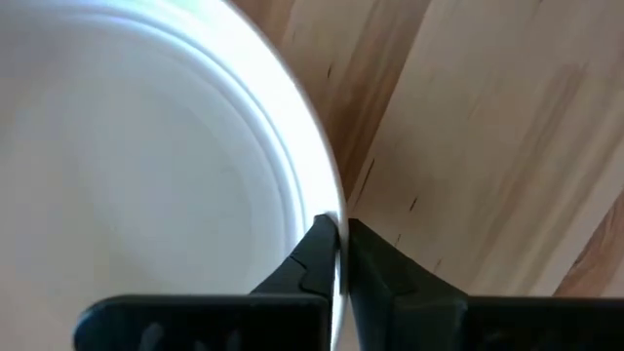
Query: Find the real distance, not the image one, between pixel (381,224) and pixel (32,243).
Result: 14.6 cm.
Query: Depth check: is pixel (505,59) in front of pixel (32,243) from the camera's point of view?
Result: Yes.
Query: Find the depth of pixel (285,139).
Result: 11.0 cm.
Query: Relative to the camera, is pixel (371,239) nearer than pixel (381,224)?
Result: Yes.
Query: Find the depth of pixel (147,259).
Result: 13.2 cm.
Query: please estimate depth for pixel (40,297)
Result: 13.6 cm.
